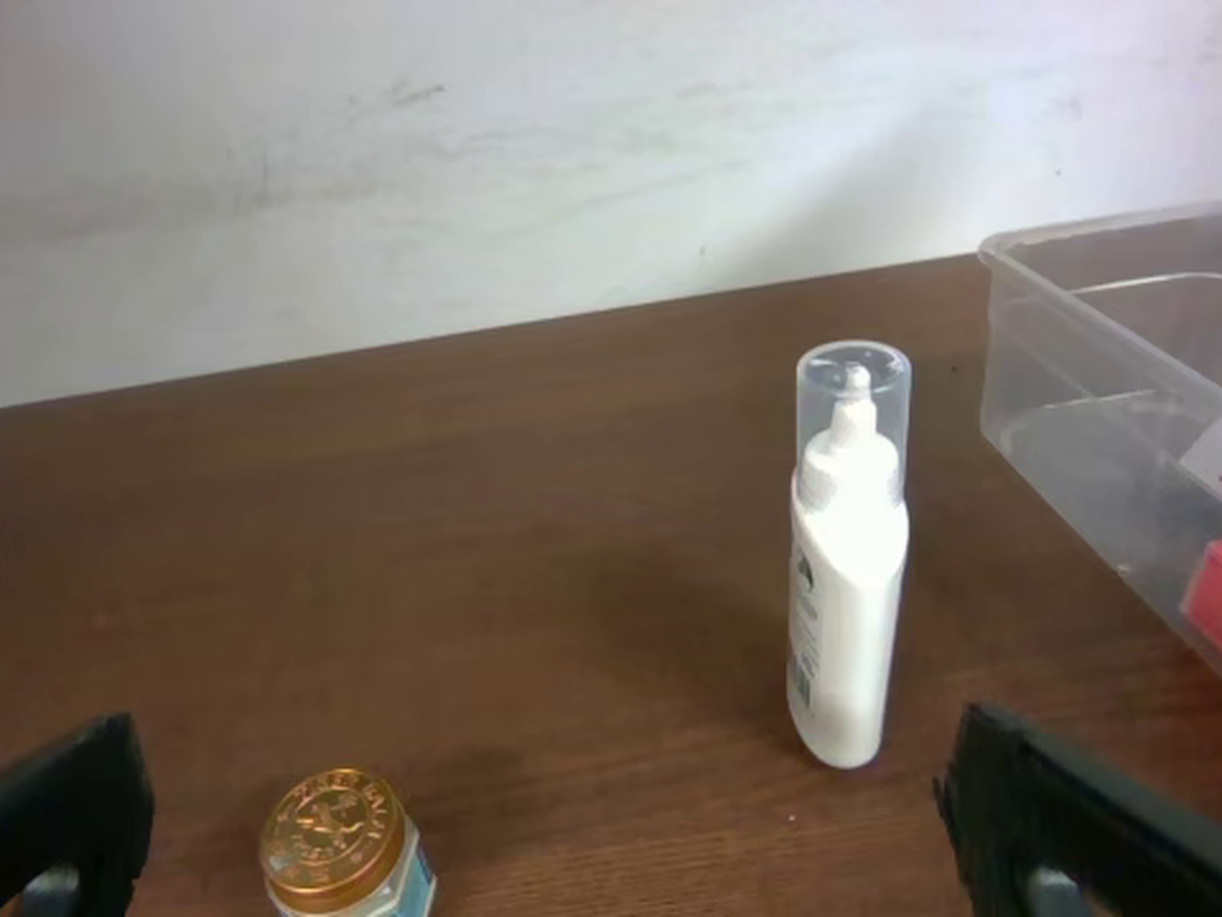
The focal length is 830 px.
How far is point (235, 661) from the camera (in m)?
0.361
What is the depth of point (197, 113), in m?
0.537
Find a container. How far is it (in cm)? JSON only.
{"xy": [1149, 304], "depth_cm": 40.0}
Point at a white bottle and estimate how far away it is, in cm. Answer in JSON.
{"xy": [849, 518], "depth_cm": 22.5}
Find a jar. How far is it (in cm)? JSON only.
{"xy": [339, 852], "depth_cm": 21.8}
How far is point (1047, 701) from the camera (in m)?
0.287
